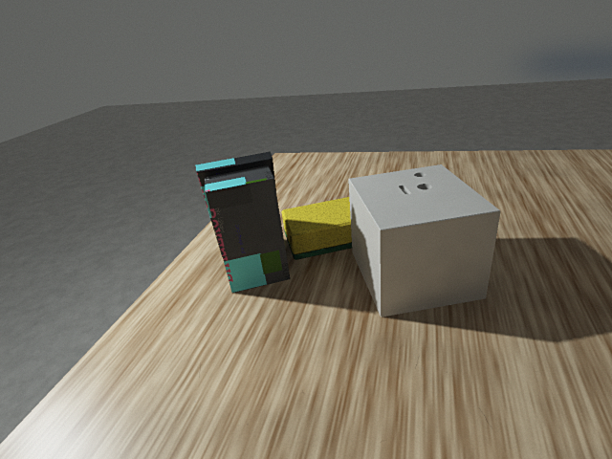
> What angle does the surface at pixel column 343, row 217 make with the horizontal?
1°.
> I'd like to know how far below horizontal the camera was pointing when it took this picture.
30°.
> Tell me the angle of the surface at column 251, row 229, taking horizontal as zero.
90°.
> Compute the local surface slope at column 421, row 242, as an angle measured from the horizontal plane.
90°.
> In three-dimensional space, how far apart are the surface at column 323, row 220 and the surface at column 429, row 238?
5.2 in.
